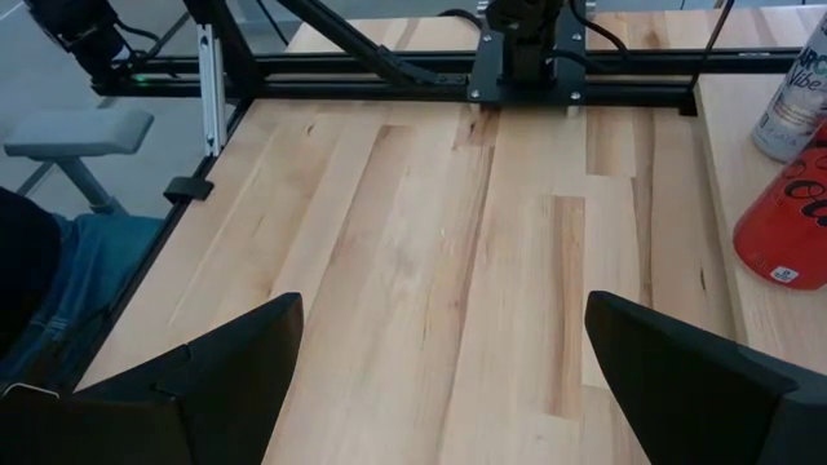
**Is the red can sitting left or right of the fingertips? Answer in a sentence.**
In this image, the red can sits on the gripper's right.

**How far in front of the tool tip does the red can sit along the gripper's pointing direction, ignoring sideways offset? Answer in a sentence.**
The fingertips would draw level with the red can after a forward move of 5.7 in.

